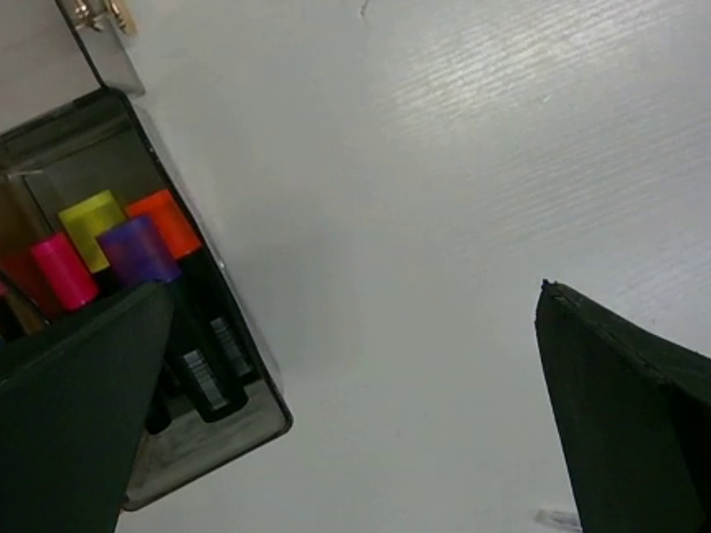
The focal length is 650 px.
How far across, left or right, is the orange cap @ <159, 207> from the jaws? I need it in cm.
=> 8.9 cm left
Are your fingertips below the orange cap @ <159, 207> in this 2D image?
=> Yes
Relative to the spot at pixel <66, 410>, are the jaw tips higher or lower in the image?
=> Higher
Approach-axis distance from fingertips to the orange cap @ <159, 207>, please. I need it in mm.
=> Approx. 108 mm
